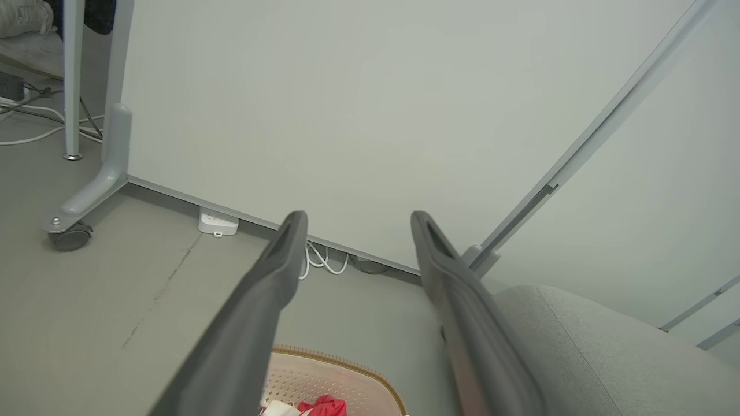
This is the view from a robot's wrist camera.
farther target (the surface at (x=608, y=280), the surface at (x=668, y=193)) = surface at (x=608, y=280)
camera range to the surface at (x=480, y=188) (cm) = 73.6
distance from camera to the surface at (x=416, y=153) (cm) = 66.7
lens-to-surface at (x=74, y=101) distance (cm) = 64.3
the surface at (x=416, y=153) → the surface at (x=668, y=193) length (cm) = 79.2
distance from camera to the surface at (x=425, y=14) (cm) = 51.6
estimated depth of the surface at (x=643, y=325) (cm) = 66.1
